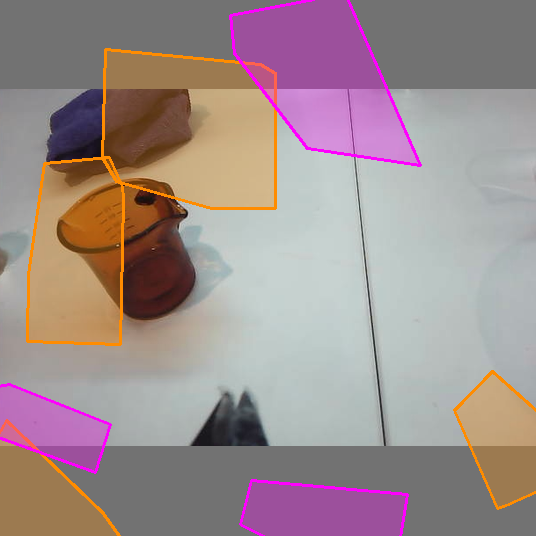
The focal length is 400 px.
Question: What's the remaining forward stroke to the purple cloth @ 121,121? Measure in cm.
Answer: 28.1 centimeters

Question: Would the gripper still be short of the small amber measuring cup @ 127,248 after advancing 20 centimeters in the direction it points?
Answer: No

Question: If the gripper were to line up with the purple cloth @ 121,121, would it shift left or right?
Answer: Left

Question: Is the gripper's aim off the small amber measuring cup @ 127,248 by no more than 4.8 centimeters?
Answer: No

